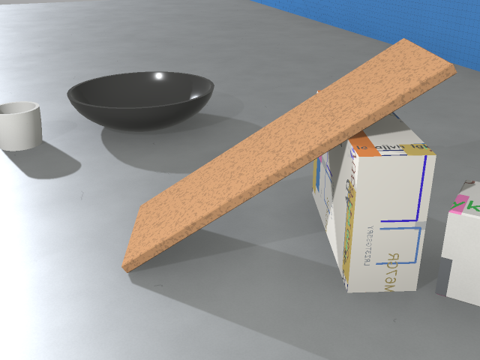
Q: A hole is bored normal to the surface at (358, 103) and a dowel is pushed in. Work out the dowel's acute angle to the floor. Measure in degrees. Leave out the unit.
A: 57
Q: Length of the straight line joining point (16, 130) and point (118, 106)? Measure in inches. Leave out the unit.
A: 4.5
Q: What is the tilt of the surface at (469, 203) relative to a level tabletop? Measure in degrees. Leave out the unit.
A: 0
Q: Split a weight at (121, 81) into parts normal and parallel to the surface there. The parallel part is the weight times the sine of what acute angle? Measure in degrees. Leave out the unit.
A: 65
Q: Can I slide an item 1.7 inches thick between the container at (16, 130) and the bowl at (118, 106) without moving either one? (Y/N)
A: N
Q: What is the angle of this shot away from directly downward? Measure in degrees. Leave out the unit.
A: 66
